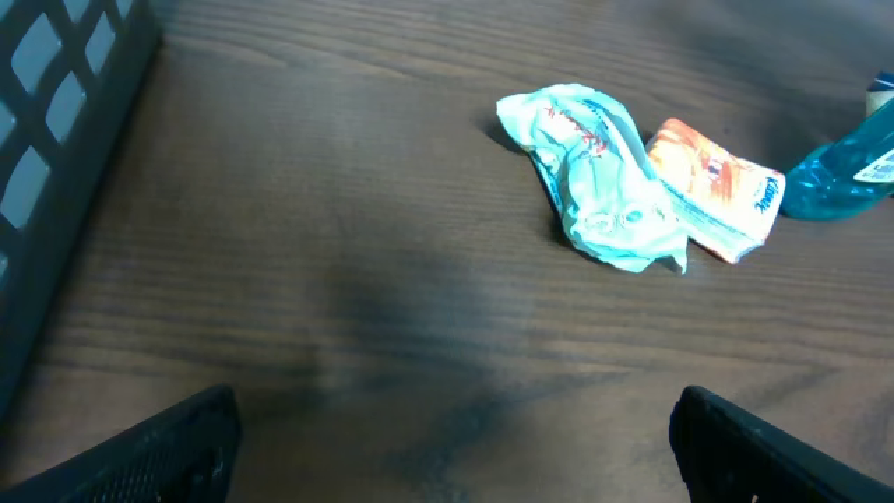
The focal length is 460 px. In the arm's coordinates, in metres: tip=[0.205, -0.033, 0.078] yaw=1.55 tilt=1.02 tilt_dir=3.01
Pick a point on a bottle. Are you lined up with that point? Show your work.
Bottle: pixel (840, 180)
Where the gripper would land, going straight down: (403, 462)
Offset right in the picture ≈ 0.223 m
Offset up in the picture ≈ 0.142 m
Picture right, in the arm's axes = (cos(yaw), sin(yaw)) = (cos(1.55), sin(1.55)) = (0.021, 1.000)
Picture up, in the arm's axes = (-sin(yaw), cos(yaw)) = (-1.000, 0.021)
Move = offset right · picture right + offset up · picture up = 0.223 · (0.021, 1.000) + 0.142 · (-1.000, 0.021) = (-0.137, 0.226) m
Target = tip + move = (0.205, -0.033) + (-0.137, 0.226) = (0.068, 0.193) m
Length of the move = √((-0.137)² + 0.226²) = 0.264 m
Lined up (within 0.02 m)? 0.264 ≥ 0.02, so no
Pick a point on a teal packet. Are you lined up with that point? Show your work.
Teal packet: pixel (566, 120)
Where the gripper would land, going straight down: (403, 462)
Offset right in the picture ≈ 0.068 m
Offset up in the picture ≈ 0.154 m
Picture right, in the arm's axes = (cos(yaw), sin(yaw)) = (cos(1.55), sin(1.55)) = (0.021, 1.000)
Picture up, in the arm's axes = (-sin(yaw), cos(yaw)) = (-1.000, 0.021)
Move = offset right · picture right + offset up · picture up = 0.068 · (0.021, 1.000) + 0.154 · (-1.000, 0.021) = (-0.153, 0.071) m
Target = tip + move = (0.205, -0.033) + (-0.153, 0.071) = (0.052, 0.038) m
Length of the move = √((-0.153)² + 0.071²) = 0.169 m
Lined up (within 0.02 m)? 0.169 ≥ 0.02, so no
